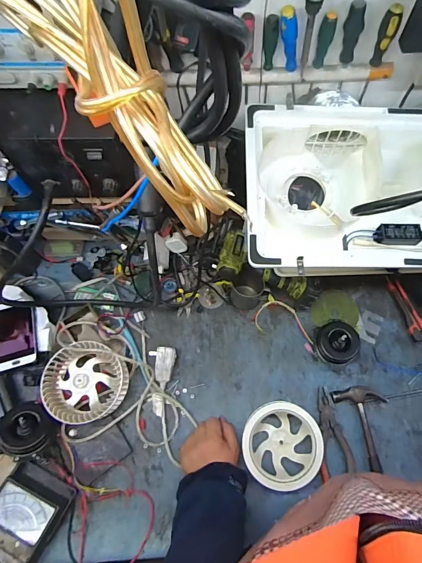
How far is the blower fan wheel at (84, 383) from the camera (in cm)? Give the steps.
Edge pixels: (40, 382), (129, 382)
Actual span ≈ 17.5 cm
Span in pixels = 129 - 40 = 89 px
Focal length ≈ 350 px
Depth = focal length · actual span / span in pixels = 350 · 17.5 / 89 = 68.8 cm
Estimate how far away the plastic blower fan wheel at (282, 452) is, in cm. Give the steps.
Edge pixels: (283, 401), (283, 493)
Actual span ≈ 17.1 cm
Span in pixels = 493 - 401 = 92 px
Depth = focal length · actual span / span in pixels = 350 · 17.1 / 92 = 65.1 cm
